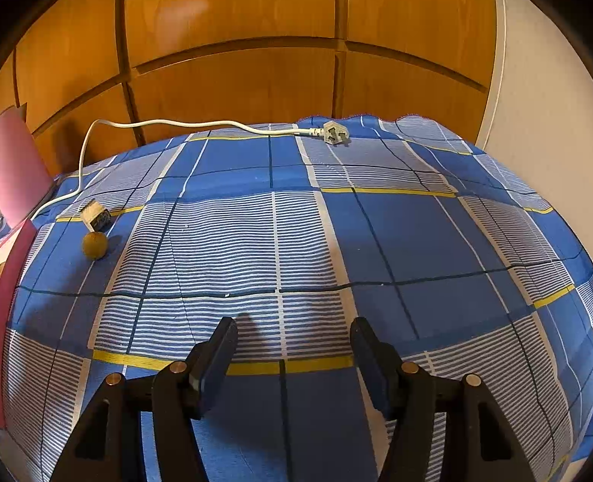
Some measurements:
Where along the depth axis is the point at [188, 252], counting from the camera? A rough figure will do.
I'd say 16 cm.
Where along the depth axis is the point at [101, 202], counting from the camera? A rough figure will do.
I'd say 21 cm.
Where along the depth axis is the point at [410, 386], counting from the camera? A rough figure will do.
I'd say 6 cm.
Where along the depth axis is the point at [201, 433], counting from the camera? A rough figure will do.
I'd say 7 cm.
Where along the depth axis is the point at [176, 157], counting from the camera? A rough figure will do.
I'd say 27 cm.
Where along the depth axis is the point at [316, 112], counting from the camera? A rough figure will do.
I'd say 38 cm.
